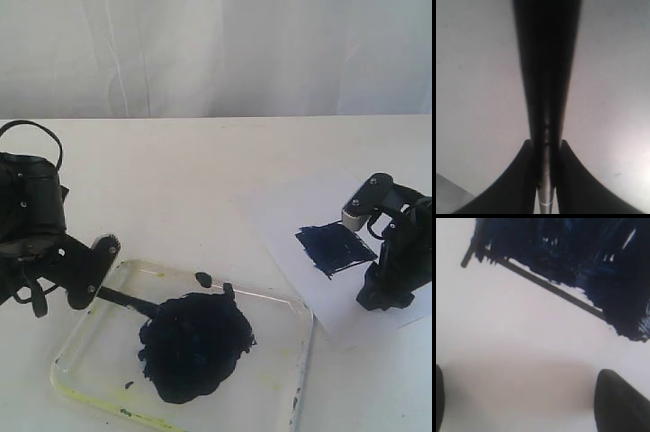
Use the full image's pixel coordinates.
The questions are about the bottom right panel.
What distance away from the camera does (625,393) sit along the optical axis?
0.327 ft

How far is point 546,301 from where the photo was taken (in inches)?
5.05

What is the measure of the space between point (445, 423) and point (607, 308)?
3.33 inches

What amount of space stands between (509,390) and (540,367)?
1.7 cm

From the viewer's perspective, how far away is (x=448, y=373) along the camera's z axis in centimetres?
12.5

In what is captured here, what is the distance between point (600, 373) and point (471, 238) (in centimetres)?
7.6

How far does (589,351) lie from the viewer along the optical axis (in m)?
0.13

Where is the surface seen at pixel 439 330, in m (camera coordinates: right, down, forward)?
(-0.044, 0.002, 0.125)

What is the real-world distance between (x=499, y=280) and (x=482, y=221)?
25 millimetres

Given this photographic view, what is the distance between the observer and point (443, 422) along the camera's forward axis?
0.13 metres

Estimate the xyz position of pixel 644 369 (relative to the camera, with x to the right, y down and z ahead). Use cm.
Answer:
(4.3, 1.9, 13.3)

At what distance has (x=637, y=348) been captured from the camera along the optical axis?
0.13m

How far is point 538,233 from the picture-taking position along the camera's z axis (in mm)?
122

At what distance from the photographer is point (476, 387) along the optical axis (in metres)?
0.13

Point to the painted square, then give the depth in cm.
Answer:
[584,248], 12.4 cm
